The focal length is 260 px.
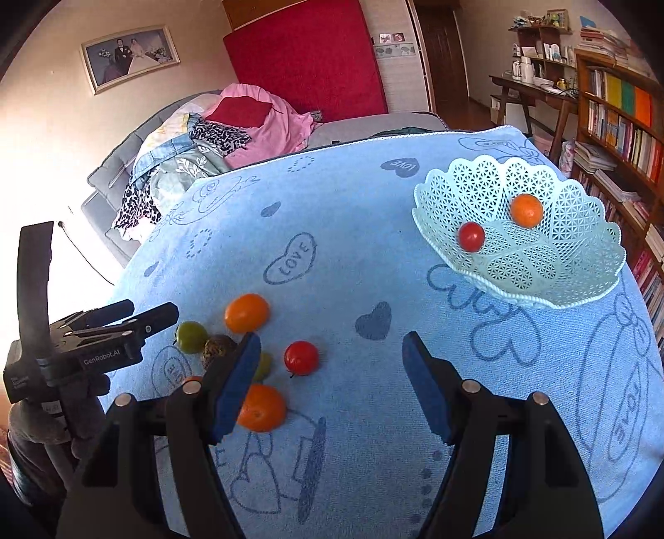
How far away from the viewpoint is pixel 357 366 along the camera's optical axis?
18.9cm

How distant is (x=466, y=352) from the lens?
166 mm

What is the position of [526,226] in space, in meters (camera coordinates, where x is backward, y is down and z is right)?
(-0.208, -0.049, 0.209)

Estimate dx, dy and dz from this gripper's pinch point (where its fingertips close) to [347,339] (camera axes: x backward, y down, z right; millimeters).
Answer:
(-78, 20, 14)

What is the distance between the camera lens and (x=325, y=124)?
2.06 metres

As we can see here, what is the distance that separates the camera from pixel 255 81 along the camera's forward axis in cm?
251.2

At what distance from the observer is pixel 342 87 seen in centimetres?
239.0

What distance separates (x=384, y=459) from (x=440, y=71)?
18.216 ft

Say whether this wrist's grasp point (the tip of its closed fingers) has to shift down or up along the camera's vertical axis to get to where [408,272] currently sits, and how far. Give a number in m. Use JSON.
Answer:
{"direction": "up", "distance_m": 0.036}

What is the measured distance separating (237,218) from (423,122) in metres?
1.78

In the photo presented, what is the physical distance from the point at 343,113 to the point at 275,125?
1.45m

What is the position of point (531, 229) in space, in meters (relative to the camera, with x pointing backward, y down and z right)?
(-0.213, -0.047, 0.224)

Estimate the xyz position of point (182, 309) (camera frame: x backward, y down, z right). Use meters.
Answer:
(-0.281, 0.046, -0.183)

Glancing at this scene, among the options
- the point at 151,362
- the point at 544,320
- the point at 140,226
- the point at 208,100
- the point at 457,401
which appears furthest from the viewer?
the point at 208,100

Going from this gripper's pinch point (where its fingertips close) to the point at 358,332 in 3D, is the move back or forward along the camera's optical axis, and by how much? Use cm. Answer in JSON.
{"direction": "forward", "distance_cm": 8.0}

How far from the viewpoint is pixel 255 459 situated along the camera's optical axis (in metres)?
0.15

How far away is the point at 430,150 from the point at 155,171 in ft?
3.96

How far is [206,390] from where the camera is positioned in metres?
0.07

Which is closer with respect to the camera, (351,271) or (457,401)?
(457,401)

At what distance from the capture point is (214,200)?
0.46 m

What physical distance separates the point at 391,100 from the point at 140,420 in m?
3.48

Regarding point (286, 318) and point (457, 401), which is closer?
point (457, 401)

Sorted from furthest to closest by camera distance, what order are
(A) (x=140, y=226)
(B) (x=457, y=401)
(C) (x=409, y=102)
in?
1. (C) (x=409, y=102)
2. (A) (x=140, y=226)
3. (B) (x=457, y=401)

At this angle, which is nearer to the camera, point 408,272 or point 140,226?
point 408,272

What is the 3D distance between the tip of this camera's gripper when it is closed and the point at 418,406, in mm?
88

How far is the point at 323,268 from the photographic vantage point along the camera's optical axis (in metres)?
0.27

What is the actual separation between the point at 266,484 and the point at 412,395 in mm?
130
